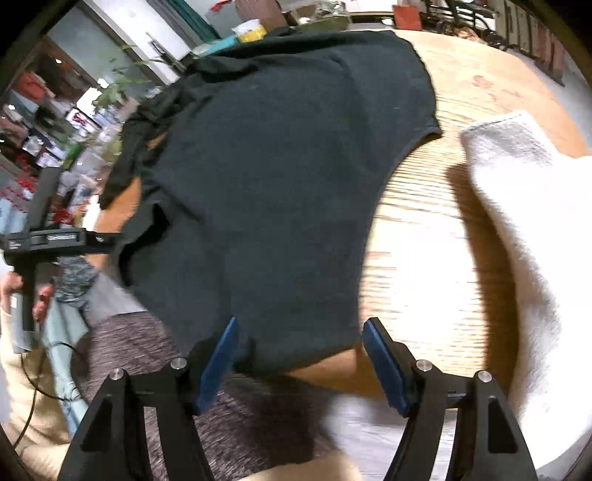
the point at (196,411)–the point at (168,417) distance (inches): 0.5
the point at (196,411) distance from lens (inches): 2.2
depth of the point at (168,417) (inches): 1.8
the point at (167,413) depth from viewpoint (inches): 1.8
